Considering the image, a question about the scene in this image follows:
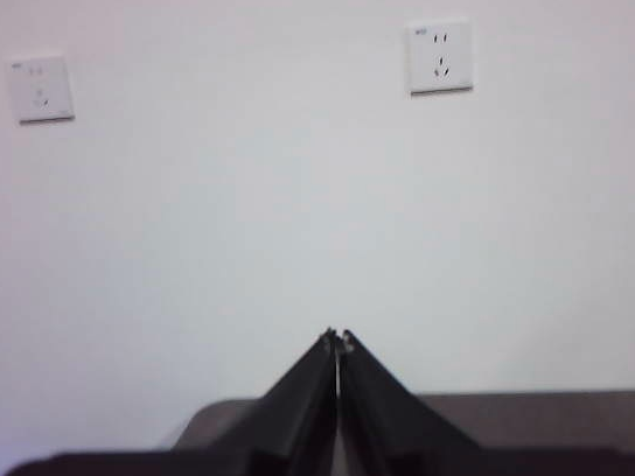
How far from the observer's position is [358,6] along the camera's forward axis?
703 mm

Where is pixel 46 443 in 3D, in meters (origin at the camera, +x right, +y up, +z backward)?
(-0.442, -0.336, -0.884)

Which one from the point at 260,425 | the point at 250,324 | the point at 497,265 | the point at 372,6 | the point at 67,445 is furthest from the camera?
the point at 67,445

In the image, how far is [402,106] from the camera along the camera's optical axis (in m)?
0.727

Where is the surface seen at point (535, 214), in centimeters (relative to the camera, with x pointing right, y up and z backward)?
(30.8, 3.4, -74.1)

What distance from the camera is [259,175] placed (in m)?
0.763

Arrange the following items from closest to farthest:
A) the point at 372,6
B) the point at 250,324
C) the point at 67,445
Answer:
1. the point at 372,6
2. the point at 250,324
3. the point at 67,445

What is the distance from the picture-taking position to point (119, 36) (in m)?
0.738

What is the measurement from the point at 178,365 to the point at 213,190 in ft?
0.927

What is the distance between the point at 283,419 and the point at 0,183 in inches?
33.47

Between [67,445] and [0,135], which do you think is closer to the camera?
[0,135]

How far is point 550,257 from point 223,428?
53.3cm

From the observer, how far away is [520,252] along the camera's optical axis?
0.754 metres

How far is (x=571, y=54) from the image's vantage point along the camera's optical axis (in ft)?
2.277

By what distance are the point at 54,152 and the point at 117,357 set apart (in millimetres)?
322

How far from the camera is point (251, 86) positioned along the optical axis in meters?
0.738

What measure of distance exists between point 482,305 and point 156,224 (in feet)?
1.621

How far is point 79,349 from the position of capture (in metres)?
0.842

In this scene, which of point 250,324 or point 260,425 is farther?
point 250,324

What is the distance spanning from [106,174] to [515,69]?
0.589 metres

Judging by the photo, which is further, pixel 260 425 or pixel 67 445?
pixel 67 445

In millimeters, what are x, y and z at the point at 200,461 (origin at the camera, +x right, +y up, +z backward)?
(-12, -24, -57)

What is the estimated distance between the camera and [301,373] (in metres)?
0.106
